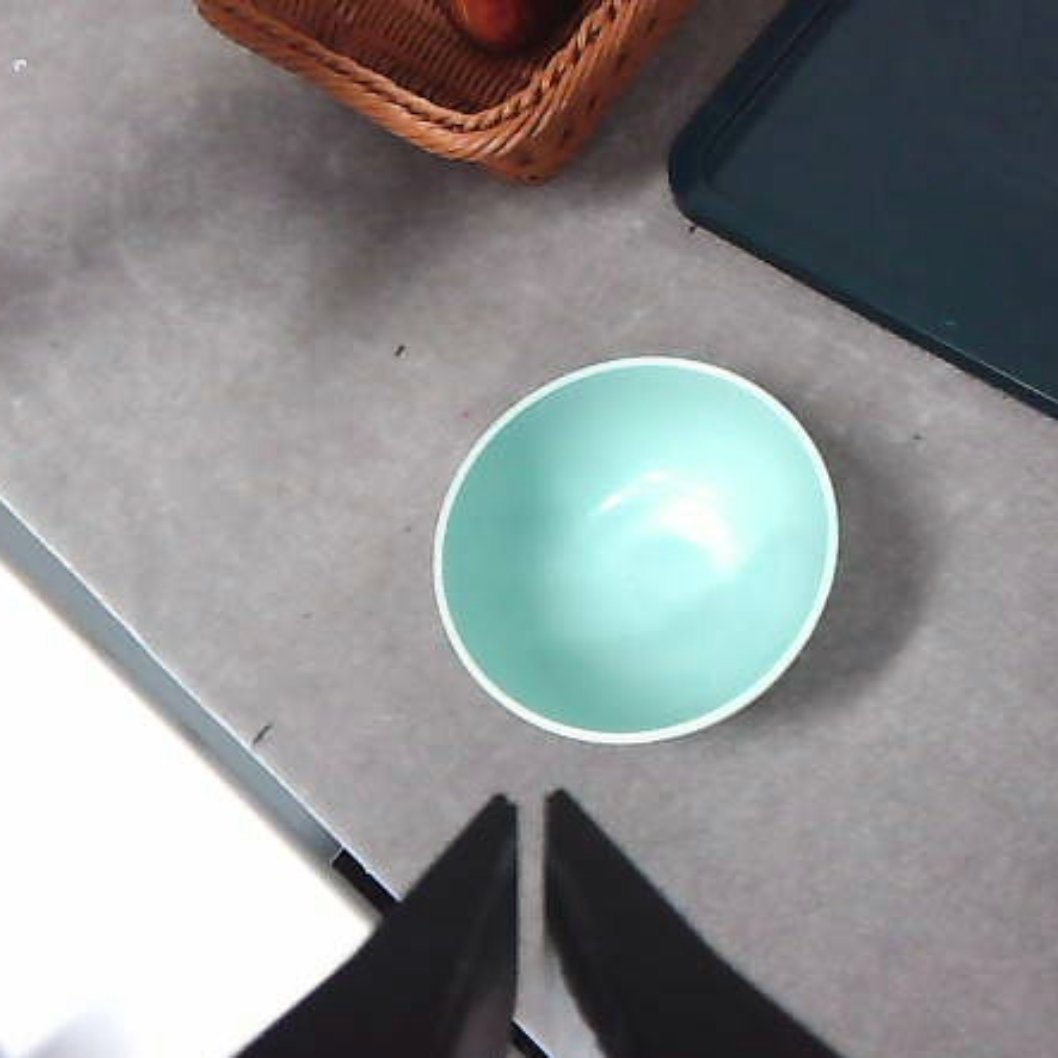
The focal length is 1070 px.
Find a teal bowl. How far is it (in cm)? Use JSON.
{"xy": [636, 548], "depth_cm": 37.1}
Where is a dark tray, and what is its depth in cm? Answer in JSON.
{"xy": [1028, 180], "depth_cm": 37.0}
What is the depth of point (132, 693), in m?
0.413
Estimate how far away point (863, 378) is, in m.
0.369
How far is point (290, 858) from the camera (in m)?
0.373
